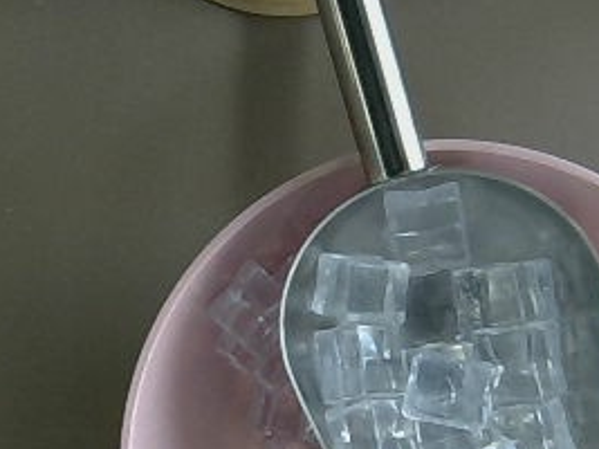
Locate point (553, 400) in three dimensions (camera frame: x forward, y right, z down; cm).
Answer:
(31.6, 7.8, 5.4)

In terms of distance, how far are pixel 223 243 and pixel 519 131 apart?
161 mm

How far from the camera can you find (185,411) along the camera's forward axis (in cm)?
34.1

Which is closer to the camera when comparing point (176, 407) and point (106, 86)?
point (176, 407)

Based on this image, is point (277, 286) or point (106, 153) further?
point (106, 153)

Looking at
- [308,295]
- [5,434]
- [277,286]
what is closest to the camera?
[308,295]

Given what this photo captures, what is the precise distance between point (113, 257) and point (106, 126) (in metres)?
0.054

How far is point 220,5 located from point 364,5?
0.150 m

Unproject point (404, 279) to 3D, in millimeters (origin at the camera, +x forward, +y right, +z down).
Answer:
(324, 33, 17)

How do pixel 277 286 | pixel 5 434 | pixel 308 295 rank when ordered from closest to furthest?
pixel 308 295 < pixel 277 286 < pixel 5 434

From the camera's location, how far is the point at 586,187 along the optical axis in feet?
1.070

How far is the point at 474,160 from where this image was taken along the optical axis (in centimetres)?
32.5

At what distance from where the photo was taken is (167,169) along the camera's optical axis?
1.384ft

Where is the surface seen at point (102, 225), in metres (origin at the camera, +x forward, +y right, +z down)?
(0.417, -0.080, 0.001)

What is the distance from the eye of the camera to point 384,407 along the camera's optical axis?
318 millimetres

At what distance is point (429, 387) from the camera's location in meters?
0.318

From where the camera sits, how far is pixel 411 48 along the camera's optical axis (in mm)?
432

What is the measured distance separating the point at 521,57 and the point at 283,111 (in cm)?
9.8

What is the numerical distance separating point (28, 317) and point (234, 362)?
0.321 ft

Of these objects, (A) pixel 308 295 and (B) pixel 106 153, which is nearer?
(A) pixel 308 295

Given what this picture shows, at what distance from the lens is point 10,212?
16.47 inches

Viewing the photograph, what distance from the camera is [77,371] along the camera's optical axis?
0.405 meters

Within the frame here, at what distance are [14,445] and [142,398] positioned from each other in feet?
0.378
